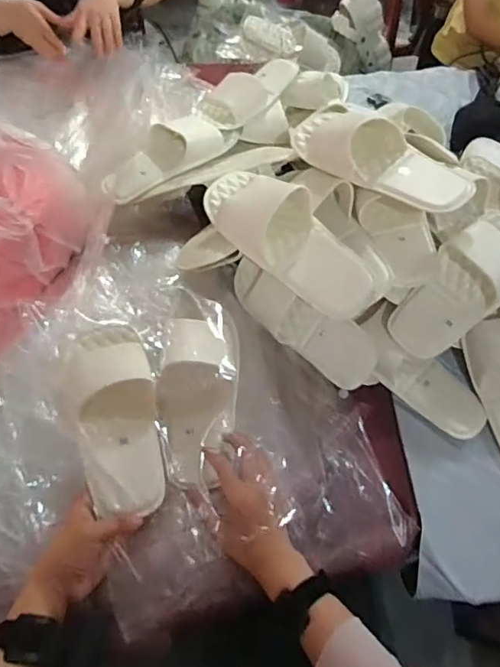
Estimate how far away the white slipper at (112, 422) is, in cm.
58.2
